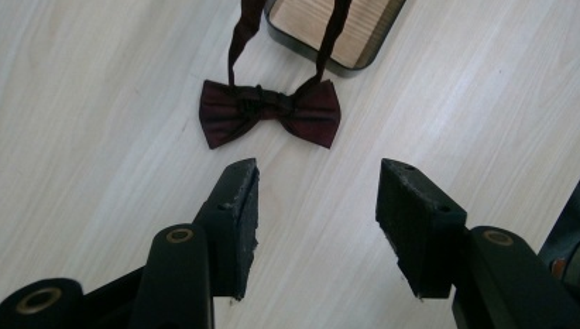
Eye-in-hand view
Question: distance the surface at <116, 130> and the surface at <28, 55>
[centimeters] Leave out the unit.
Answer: 9.9

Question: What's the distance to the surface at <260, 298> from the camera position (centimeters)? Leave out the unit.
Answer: 28.0

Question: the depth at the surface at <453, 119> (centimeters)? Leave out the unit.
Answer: 27.9

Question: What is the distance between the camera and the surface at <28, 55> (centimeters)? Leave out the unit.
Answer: 26.6

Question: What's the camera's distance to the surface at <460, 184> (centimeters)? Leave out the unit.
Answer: 28.1

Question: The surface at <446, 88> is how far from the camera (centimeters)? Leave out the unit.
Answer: 27.7

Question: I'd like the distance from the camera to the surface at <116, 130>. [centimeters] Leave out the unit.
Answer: 27.1

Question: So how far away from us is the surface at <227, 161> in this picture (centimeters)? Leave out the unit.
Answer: 27.4

